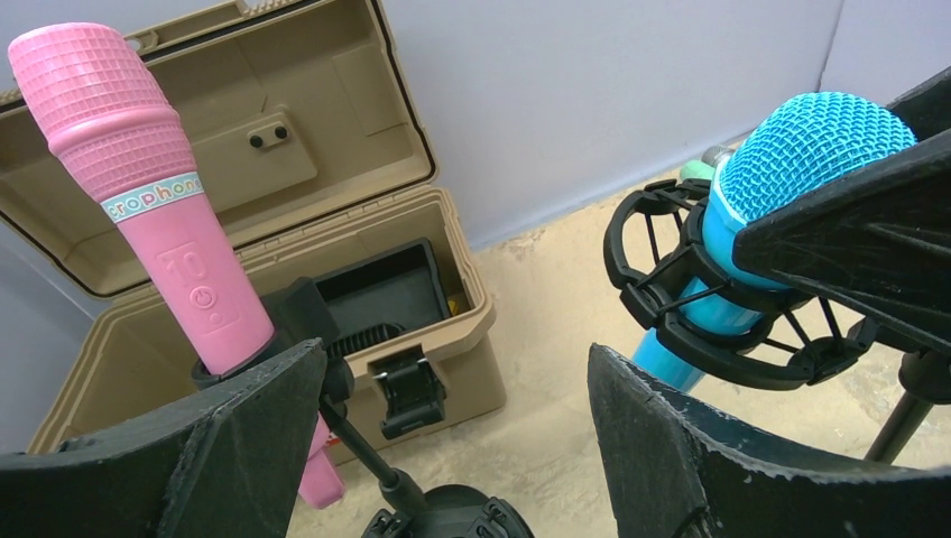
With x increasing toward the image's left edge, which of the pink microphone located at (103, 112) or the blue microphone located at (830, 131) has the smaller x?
The blue microphone
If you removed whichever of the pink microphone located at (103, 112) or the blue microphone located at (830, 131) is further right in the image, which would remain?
The pink microphone
